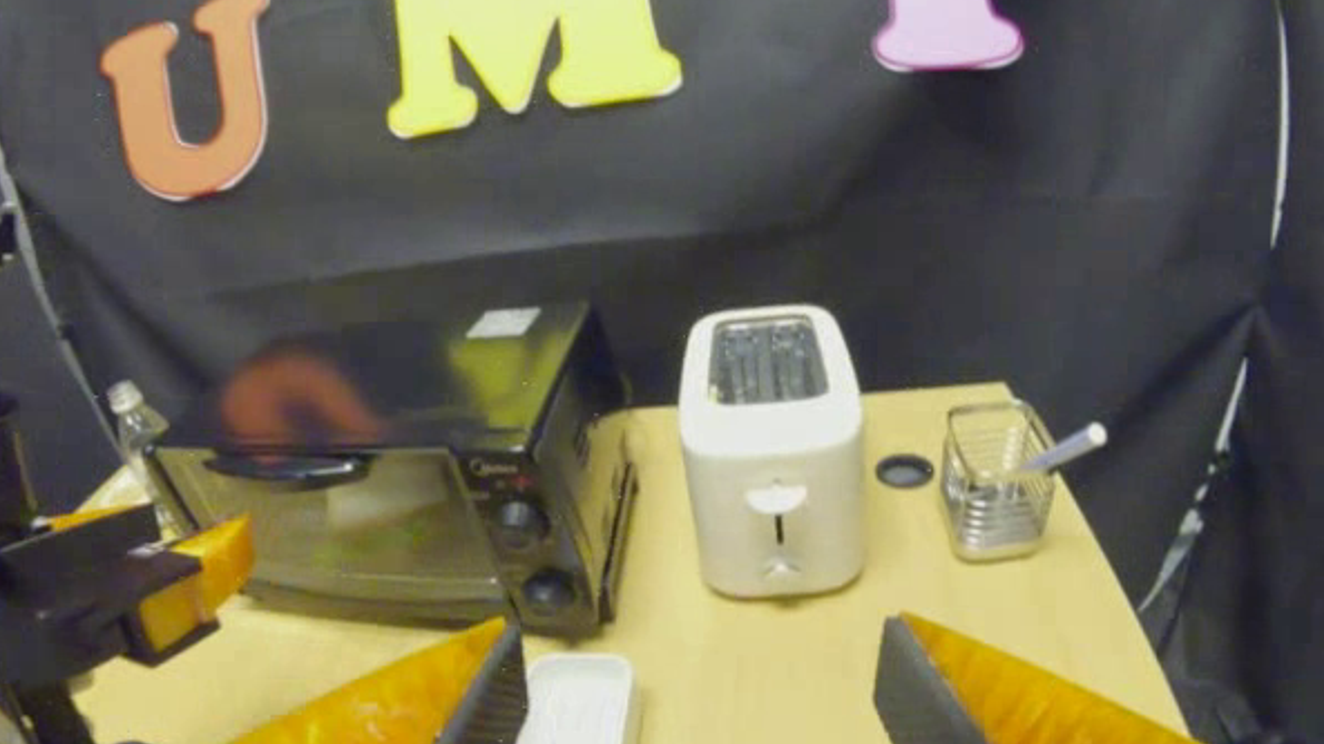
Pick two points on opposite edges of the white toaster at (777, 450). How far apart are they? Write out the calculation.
True span ≈ 11.5 cm
Opposite edges: (684, 457), (860, 445)
Span in pixels = √((860 − 684)² + (457 − 445)²) = 176 px
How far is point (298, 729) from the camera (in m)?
0.09
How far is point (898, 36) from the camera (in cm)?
67.6
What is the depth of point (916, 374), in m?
0.83
